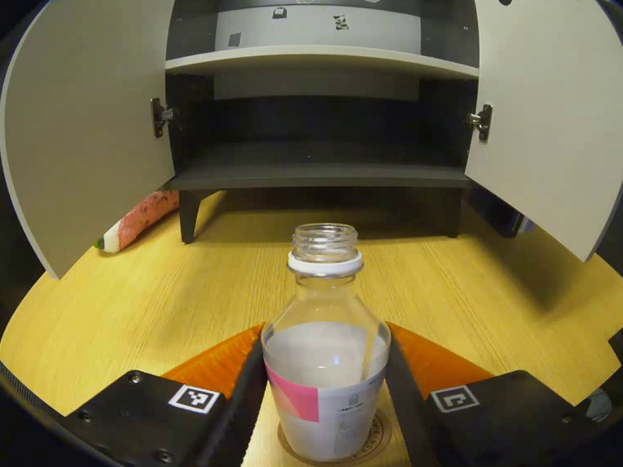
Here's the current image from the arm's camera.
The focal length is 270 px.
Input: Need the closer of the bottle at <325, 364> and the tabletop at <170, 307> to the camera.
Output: The bottle.
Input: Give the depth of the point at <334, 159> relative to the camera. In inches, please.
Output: 14.5 inches.
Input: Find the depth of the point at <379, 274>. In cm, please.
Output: 32.6 centimeters.
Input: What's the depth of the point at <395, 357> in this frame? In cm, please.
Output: 10.9 centimeters.
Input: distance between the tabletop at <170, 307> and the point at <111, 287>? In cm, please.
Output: 12.3 centimeters.
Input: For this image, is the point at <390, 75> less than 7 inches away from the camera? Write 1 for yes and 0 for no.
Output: 0
